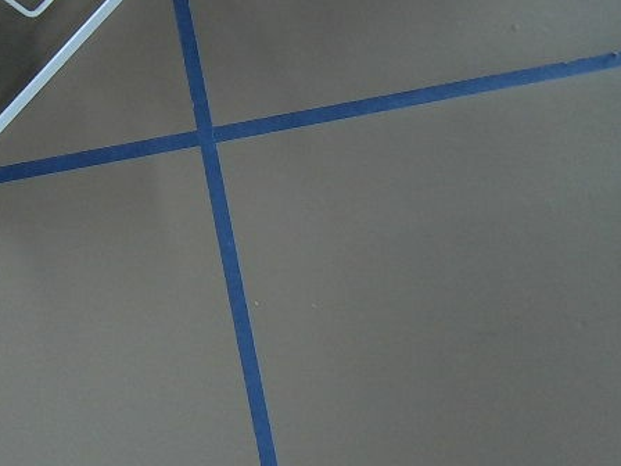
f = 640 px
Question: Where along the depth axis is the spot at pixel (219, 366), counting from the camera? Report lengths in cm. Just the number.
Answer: 39.8

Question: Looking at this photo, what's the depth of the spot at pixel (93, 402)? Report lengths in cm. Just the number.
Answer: 39.2

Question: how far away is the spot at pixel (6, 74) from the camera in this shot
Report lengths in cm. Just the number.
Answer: 39.4

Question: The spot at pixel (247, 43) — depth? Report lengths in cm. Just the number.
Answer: 40.7

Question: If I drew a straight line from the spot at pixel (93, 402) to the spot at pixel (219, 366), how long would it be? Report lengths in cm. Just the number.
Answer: 8.0

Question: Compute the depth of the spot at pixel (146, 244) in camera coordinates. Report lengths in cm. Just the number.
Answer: 39.8

